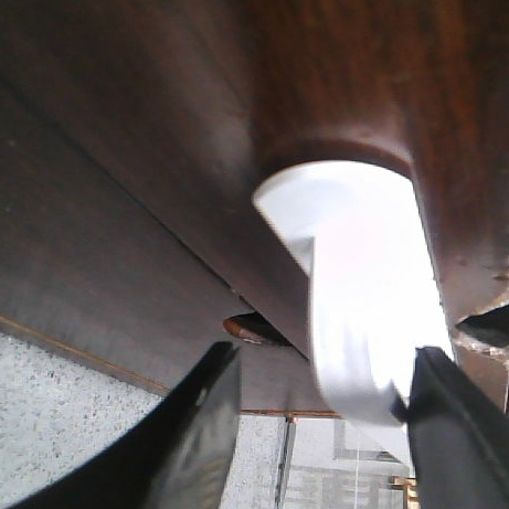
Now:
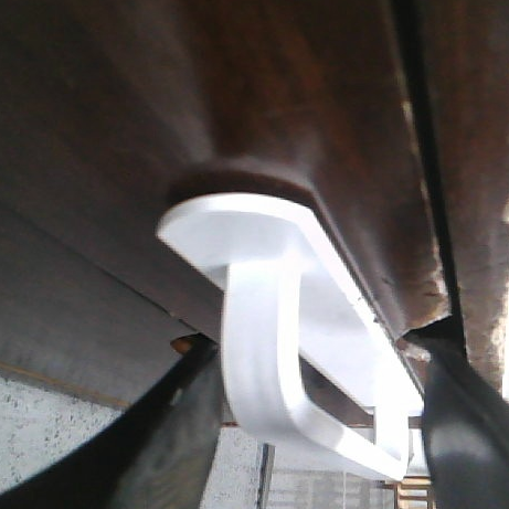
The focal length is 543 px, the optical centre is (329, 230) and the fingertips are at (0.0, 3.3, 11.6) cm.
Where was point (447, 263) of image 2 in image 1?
out of view
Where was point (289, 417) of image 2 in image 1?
[374, 390]
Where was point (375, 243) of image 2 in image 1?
[461, 221]
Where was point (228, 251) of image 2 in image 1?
[316, 222]
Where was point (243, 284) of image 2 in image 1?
[323, 259]
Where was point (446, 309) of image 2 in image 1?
out of view
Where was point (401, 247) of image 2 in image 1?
[487, 226]
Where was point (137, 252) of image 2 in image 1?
[219, 224]
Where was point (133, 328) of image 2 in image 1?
[190, 305]
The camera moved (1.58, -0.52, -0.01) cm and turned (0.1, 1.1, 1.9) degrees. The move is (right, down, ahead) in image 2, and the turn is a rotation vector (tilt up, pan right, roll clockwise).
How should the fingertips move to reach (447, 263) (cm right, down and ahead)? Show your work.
Same point in image 1: out of view, so can't triangulate
Depth ≈ 12.8 cm
Right of the camera = (x - centre x) * depth / focal length = (447 - 329) * 12.8 / 543 = 2.8 cm
Down from the camera = (y - centre y) * depth / focal length = (263 - 230) * 12.8 / 543 = 0.8 cm
From the fingertips = (right, down, depth) - fingertips = (2.8, 0.8, 12.8) - (0.0, 3.3, 11.6) = (2.8, -2.5, 1.2) cm
Would closing now pinch that exact spot? no
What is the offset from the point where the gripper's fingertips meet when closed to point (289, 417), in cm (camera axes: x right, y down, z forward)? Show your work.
Same point in image 1: (374, 390)
Lens distortion: small
With the camera's turn undone = (374, 390) rotated by (-0.1, -1.1, -1.9) degrees = (369, 389)
Parallax in x = 369 - 289 = 80 px
Pixels from centre = 369 - 329 = 40 px
Depth = (focal length * move right - pixels from centre * move ahead) / parallax = (543 * 1.58 - 40 * (-0.01)) / 80 = (857.94 - (-0.4)) / 80 = 858.34 / 80 = 10.7 cm
Right of the camera = (x - centre x) * depth / focal length = (289 - 329) * 10.7 / 543 = -0.8 cm
Down from the camera = (y - centre y) * depth / focal length = (417 - 230) * 10.7 / 543 = 3.7 cm
From the fingertips = (right, down, depth) - fingertips = (-0.8, 3.7, 10.7) - (0.0, 3.3, 11.6) = (-0.8, 0.4, -0.9) cm
Would closing now pinch that exact spot? yes
